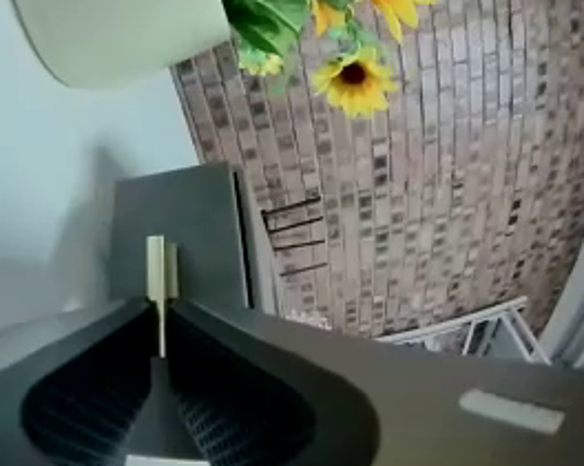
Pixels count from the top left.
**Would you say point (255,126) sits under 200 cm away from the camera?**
Yes

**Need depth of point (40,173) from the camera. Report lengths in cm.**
10.2 cm

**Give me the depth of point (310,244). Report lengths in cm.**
133.0 cm

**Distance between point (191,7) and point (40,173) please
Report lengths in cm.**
8.9 cm

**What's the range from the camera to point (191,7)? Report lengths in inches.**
4.0 in

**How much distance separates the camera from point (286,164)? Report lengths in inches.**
43.5 in

